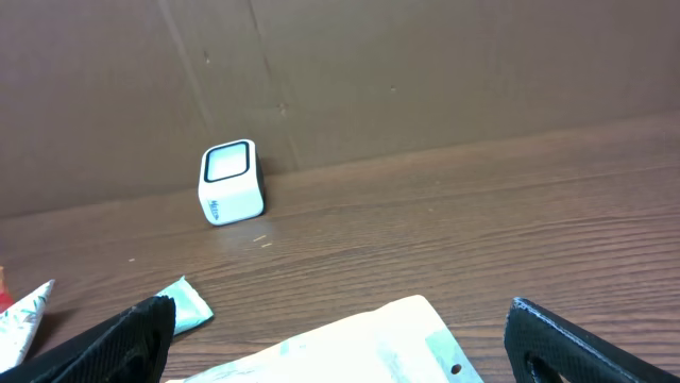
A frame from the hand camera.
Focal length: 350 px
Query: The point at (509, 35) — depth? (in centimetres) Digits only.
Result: 51.5
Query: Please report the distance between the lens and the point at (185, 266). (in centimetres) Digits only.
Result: 45.0
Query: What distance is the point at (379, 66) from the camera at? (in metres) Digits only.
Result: 0.556
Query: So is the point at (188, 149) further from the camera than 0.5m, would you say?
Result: Yes
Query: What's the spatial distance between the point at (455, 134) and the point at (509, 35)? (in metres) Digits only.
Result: 0.168
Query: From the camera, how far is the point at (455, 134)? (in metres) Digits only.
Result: 0.596
